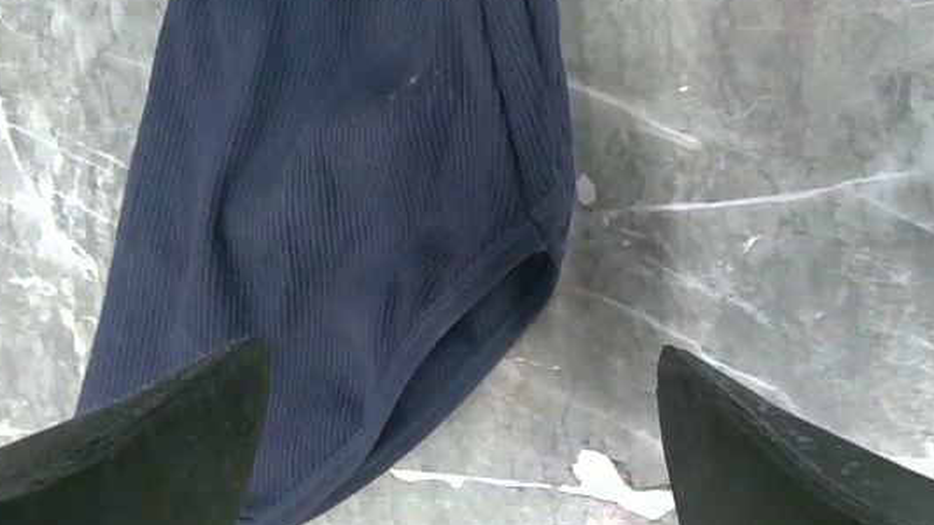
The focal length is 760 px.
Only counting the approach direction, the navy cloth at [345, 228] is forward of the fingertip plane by 0.07 m.
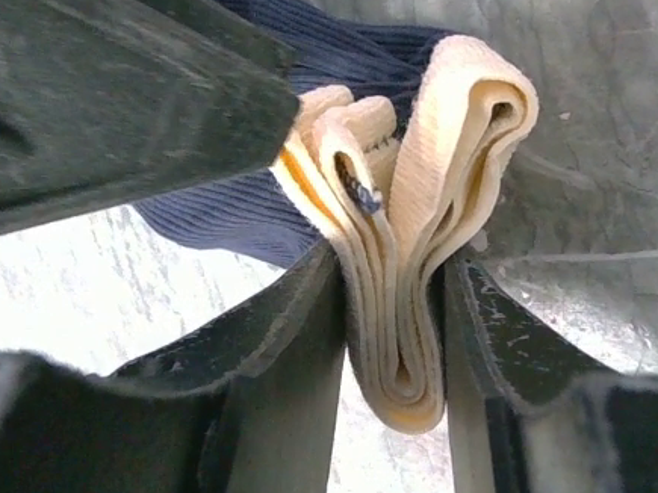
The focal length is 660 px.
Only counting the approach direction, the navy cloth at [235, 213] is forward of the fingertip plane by 0.03 m.
